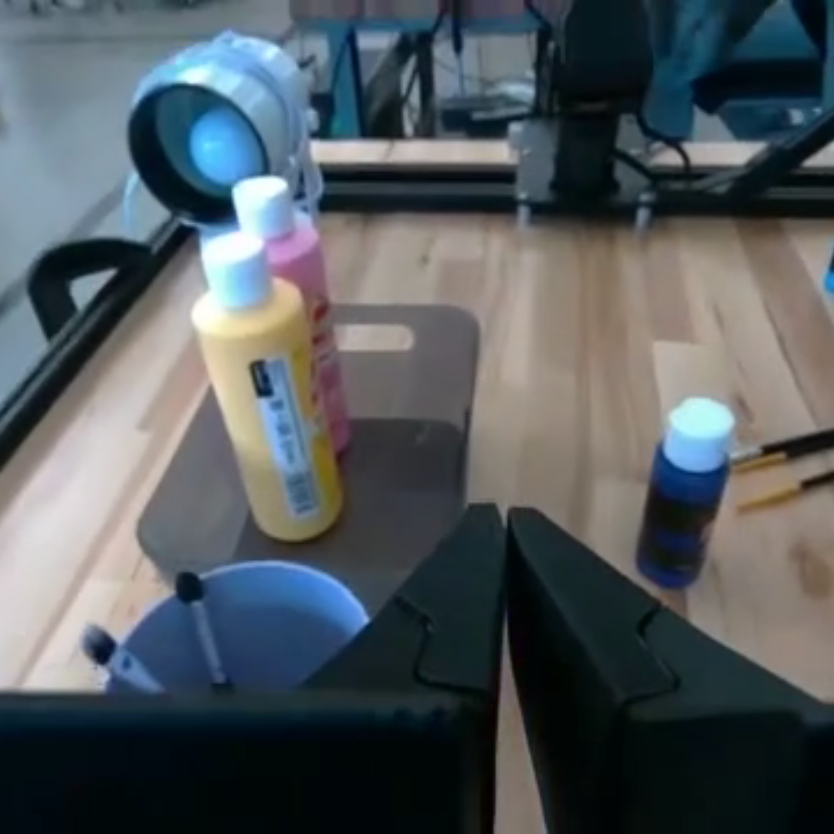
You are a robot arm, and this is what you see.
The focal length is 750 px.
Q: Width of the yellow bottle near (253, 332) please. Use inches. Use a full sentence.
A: The true width of the yellow bottle near (253, 332) is 1.8in.
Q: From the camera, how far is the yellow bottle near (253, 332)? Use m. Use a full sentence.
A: Seen from the camera, the yellow bottle near (253, 332) lies at a depth of 0.324m.
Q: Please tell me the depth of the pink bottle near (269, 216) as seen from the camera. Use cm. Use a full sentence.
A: Measured from the camera, the pink bottle near (269, 216) is 36.6cm away.
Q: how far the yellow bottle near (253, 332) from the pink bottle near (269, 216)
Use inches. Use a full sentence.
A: Measured in 3D, the distance from the yellow bottle near (253, 332) to the pink bottle near (269, 216) is 2.9in.
